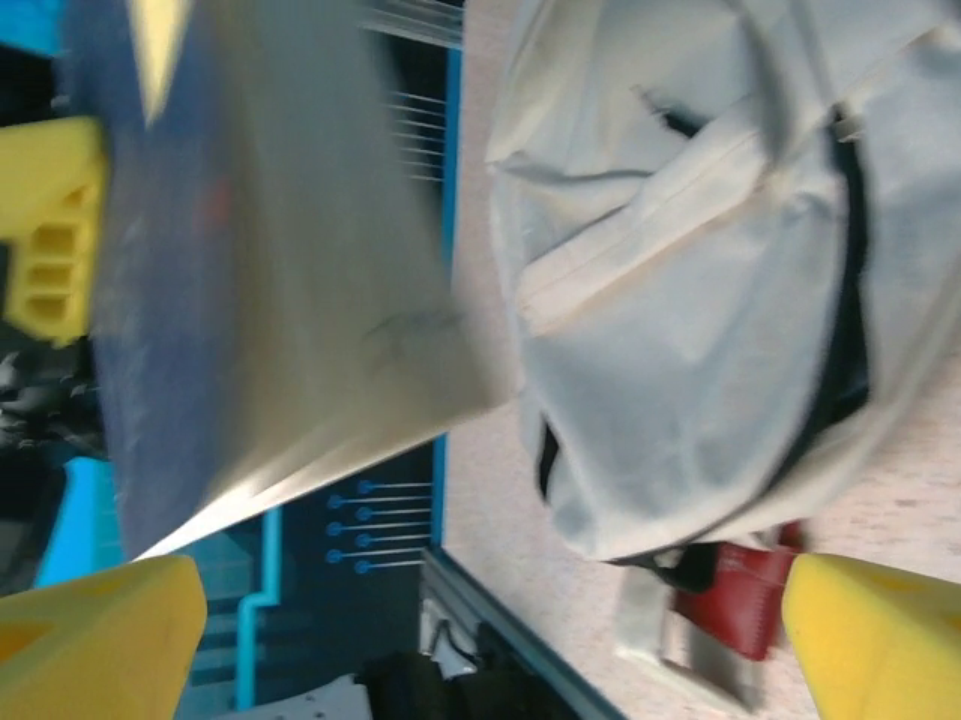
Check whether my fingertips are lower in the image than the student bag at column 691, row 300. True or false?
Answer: True
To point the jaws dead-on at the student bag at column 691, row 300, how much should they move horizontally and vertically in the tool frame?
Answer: Right by 0.104 m; down by 0.031 m
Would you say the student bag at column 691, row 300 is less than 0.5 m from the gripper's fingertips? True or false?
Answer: True
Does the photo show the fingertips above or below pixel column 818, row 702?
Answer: Above
